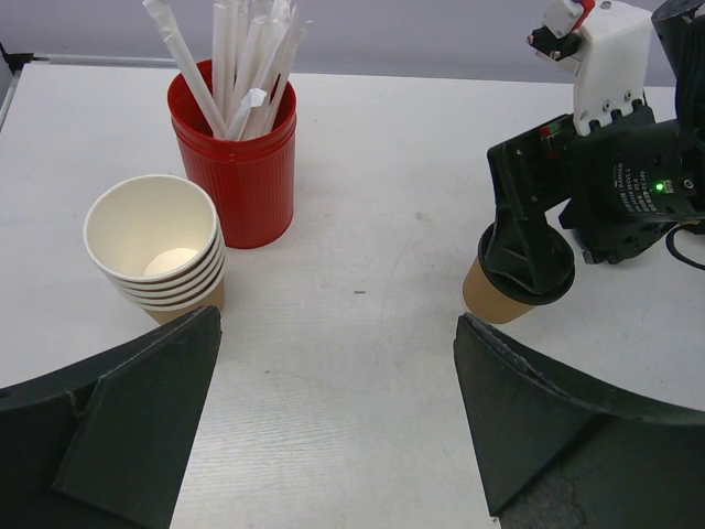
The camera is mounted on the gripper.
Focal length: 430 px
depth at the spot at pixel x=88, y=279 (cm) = 42.3
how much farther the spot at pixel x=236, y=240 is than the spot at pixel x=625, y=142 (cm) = 20.0
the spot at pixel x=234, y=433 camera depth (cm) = 37.1
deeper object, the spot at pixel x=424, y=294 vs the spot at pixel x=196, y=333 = spot at pixel x=424, y=294
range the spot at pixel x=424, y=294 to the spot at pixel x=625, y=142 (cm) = 25.1
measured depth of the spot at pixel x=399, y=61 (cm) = 65.9
